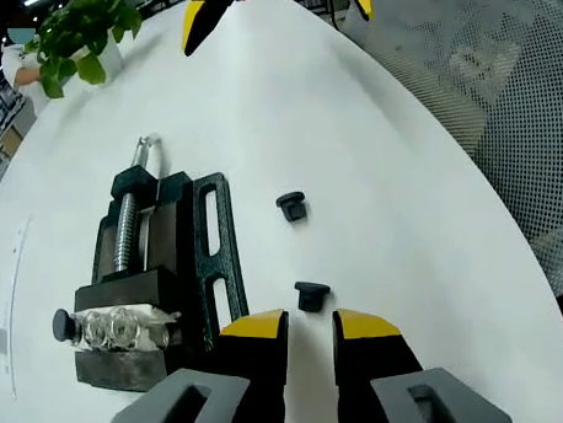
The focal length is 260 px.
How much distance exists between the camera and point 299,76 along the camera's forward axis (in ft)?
0.867

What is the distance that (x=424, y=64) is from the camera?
0.688 feet

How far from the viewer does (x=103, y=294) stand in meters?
0.118

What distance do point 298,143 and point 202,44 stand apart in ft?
1.311

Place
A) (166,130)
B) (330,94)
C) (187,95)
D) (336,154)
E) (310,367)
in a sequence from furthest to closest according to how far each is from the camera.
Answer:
1. (187,95)
2. (166,130)
3. (330,94)
4. (336,154)
5. (310,367)

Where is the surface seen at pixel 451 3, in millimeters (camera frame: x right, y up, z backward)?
(170, 216, -158)

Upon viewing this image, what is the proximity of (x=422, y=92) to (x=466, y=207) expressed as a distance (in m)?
0.144

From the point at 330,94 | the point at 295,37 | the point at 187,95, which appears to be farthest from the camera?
the point at 295,37

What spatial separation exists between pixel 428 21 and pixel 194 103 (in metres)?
0.287

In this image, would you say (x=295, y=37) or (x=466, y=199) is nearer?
(x=466, y=199)

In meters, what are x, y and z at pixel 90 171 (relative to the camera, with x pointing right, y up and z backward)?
(-0.256, 0.049, -0.275)

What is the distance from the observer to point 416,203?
5.99 inches

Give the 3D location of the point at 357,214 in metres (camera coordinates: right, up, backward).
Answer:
(0.047, -0.002, -0.159)

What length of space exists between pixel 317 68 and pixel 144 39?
0.844 meters

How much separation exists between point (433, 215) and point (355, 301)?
74 mm

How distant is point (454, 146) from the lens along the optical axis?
0.552 feet

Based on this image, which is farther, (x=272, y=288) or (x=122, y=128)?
(x=122, y=128)

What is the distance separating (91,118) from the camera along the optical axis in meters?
0.388

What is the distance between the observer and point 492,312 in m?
0.103

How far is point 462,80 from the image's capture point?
0.578 ft

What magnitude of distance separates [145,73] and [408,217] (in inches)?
21.38

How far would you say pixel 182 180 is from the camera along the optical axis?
0.182 meters

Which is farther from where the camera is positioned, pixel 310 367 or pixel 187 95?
pixel 187 95
